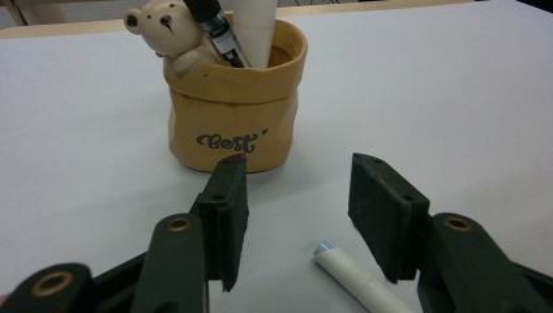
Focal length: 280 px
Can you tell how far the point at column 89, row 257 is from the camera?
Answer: 0.143 meters
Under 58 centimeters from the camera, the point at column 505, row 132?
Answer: Yes
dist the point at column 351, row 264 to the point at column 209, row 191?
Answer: 0.092 meters
